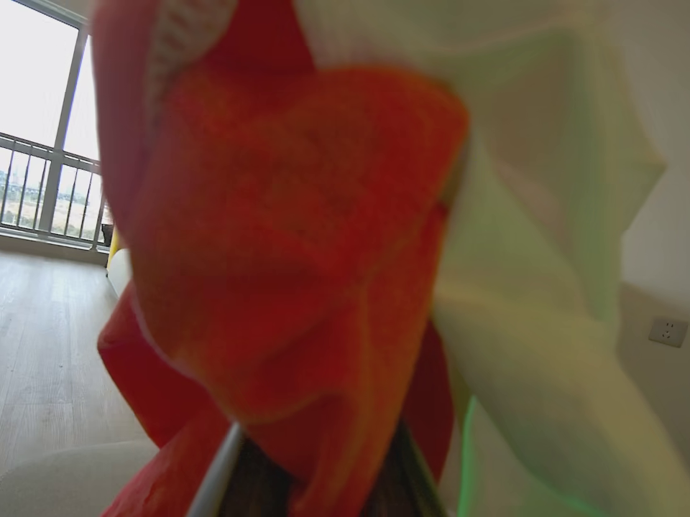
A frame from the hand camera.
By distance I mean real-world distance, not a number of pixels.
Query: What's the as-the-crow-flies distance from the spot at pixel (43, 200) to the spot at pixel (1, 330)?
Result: 1.9 m
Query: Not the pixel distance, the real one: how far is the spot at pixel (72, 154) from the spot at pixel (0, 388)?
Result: 2.5 m
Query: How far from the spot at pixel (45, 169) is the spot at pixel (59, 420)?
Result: 2.7 m
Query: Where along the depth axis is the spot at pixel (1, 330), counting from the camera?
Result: 1.4 m
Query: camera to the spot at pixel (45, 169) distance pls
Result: 2.7 m
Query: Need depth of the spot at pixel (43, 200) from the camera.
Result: 2.8 m
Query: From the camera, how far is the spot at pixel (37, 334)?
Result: 1.4 m
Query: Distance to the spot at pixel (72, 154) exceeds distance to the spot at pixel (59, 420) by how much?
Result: 1.8 m
